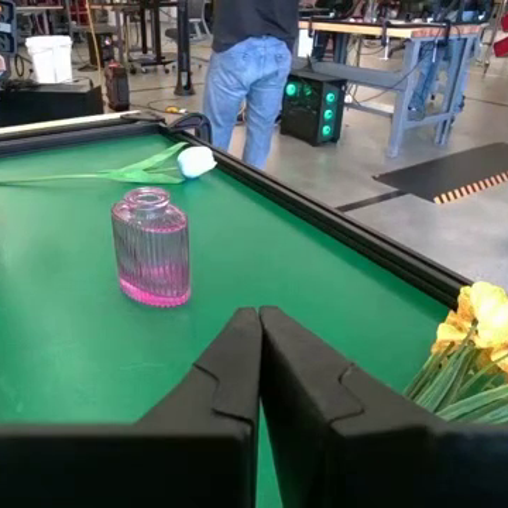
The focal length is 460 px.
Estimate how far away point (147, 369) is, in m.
0.30
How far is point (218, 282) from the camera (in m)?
0.39
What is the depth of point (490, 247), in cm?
222.6
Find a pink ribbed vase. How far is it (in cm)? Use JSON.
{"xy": [150, 250], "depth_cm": 34.0}
